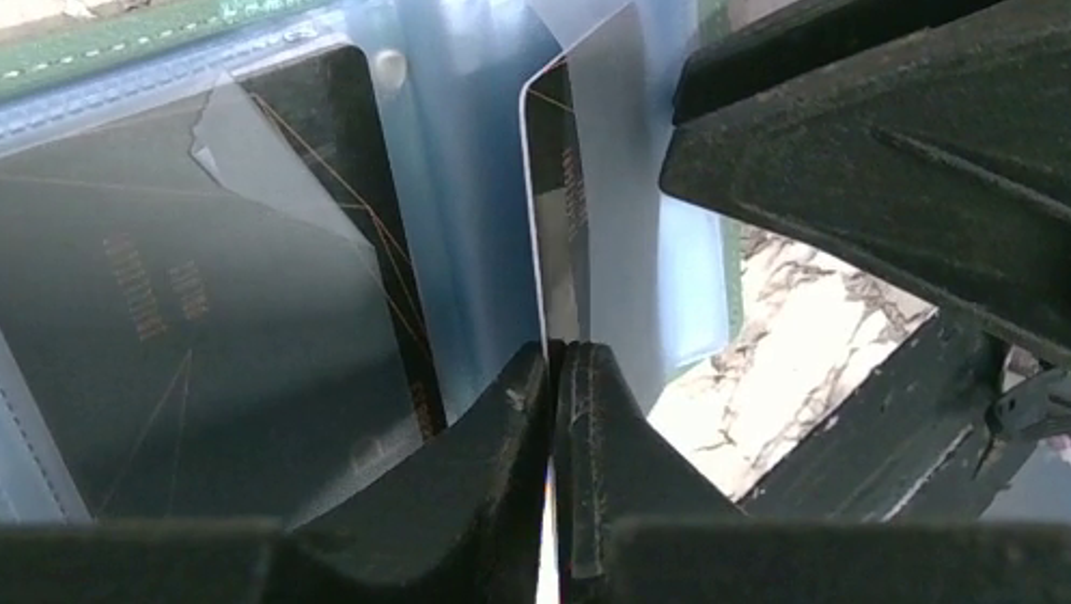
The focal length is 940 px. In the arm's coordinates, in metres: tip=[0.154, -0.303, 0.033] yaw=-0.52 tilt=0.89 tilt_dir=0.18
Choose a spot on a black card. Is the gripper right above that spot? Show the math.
Black card: pixel (186, 249)
Spot straight below the gripper: (486, 325)
Gap right in the picture ≈ -0.048 m
Gap up in the picture ≈ 0.028 m
Picture right, in the arm's axes = (cos(yaw), sin(yaw)) = (cos(-0.52), sin(-0.52)) = (0.868, -0.497)
Picture up, in the arm's axes = (-sin(yaw), cos(yaw)) = (0.497, 0.868)
Move = gap right * picture right + gap up * picture up = -0.048 * (0.868, -0.497) + 0.028 * (0.497, 0.868) = (-0.028, 0.048) m
New position = tip + move = (0.154, -0.303) + (-0.028, 0.048) = (0.126, -0.255) m
Distance to move = sqrt((-0.028)^2 + 0.048^2) = 0.056 m
Lined up (within 0.02 m)? 0.056 >= 0.02, so no
